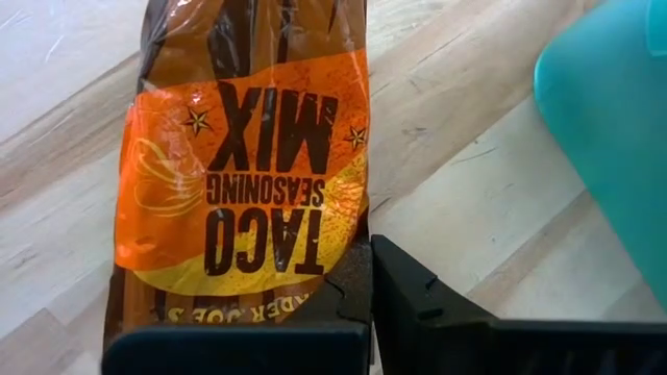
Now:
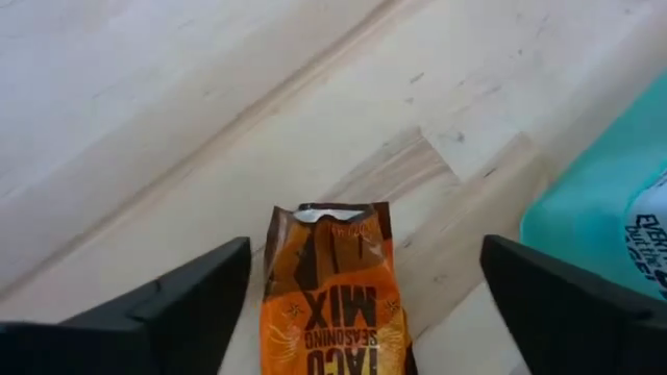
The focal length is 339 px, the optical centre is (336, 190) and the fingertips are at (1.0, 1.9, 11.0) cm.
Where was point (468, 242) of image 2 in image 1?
[458, 81]
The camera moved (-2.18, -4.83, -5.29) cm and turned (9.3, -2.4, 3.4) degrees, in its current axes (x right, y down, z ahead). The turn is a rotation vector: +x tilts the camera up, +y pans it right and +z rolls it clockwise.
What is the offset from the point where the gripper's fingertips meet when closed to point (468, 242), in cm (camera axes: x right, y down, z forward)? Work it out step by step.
Match in image 1: (458, 81)
Lens distortion: small
Corrected for the turn = (458, 81) rotated by (-9.3, 2.4, -3.4) degrees = (464, 131)
Shift in y = 131 - 242 = -111 px
Pixels from centre = 131 - 190 = -59 px
Depth = (focal length × move down - pixels from centre × move ahead) / shift = (339 × (-4.83) - (-59) × (-5.29)) / (-111) = (-1637.37 - 312.11) / (-111) = -1949.48 / (-111) = 17.6 cm
Right of the camera = (x - centre x) × depth / focal length = (468 - 336) × 17.6 / 339 = 6.9 cm
Down from the camera = (y - centre y) × depth / focal length = (242 - 190) × 17.6 / 339 = 2.7 cm
Offset = (right, down, depth) - fingertips = (6.9, 2.7, 17.6) - (1.0, 1.9, 11.0) = (5.9, 0.8, 6.6) cm
Between the fingers? no
